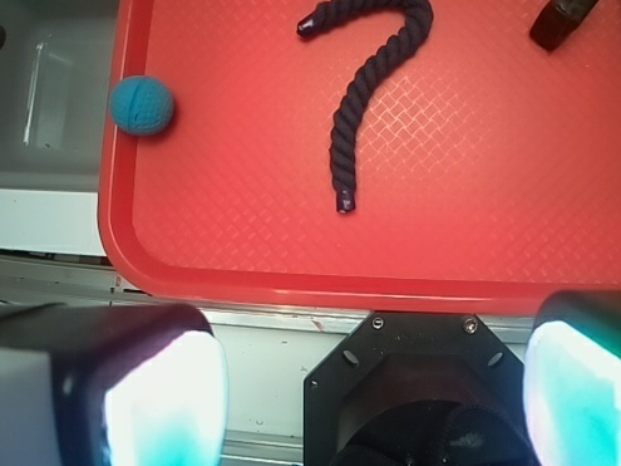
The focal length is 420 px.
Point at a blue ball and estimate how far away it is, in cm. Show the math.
Pixel: (143, 107)
Opposite edges: (111, 106), (175, 106)
Size in pixels = 175 - 111 = 64 px
Physical size ≈ 4.0 cm
Distance = focal length × physical size / size in pixels = 420 × 4.0 / 64 = 26.2 cm
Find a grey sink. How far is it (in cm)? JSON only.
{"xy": [45, 111], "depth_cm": 30.7}
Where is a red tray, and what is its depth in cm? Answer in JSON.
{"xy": [232, 238], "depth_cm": 28.7}
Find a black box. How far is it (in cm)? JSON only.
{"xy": [573, 3], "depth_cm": 25.0}
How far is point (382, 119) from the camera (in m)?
0.290
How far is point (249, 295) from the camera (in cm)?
27.2
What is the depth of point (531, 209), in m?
0.281
